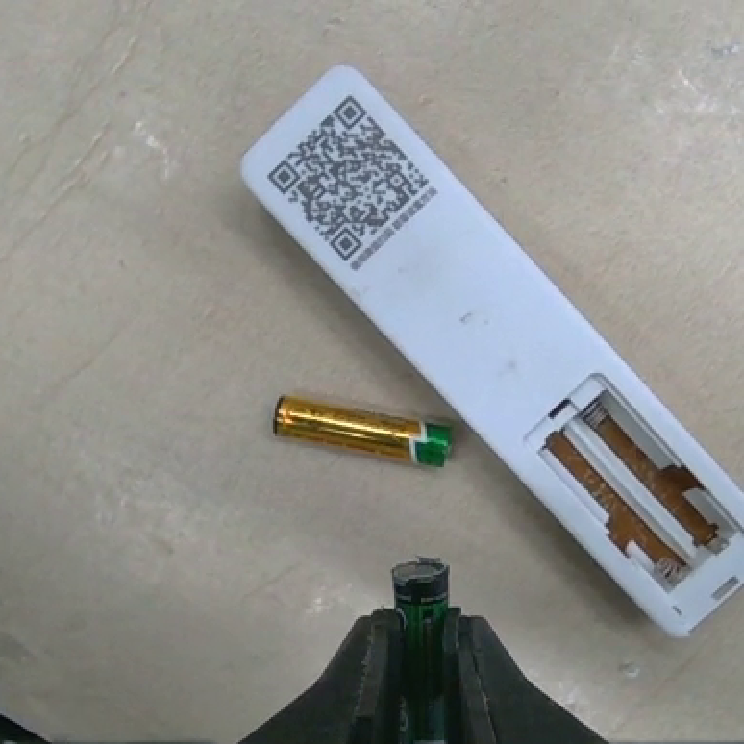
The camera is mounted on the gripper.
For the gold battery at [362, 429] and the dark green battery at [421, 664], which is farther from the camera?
The gold battery is the farther one.

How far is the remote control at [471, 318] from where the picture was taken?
Roughly 18.5 cm.

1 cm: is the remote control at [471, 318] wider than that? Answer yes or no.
Yes.

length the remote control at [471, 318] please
I make the remote control at [471, 318] about 14.9 cm.

